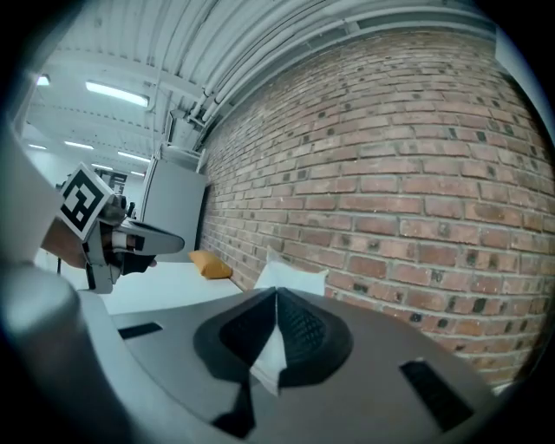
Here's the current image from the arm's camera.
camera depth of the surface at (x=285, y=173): 22.0 in.
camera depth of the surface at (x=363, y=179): 13.4 in.
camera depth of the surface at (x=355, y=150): 14.3 in.
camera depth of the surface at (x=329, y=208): 16.0 in.
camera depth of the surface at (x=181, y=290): 19.1 in.
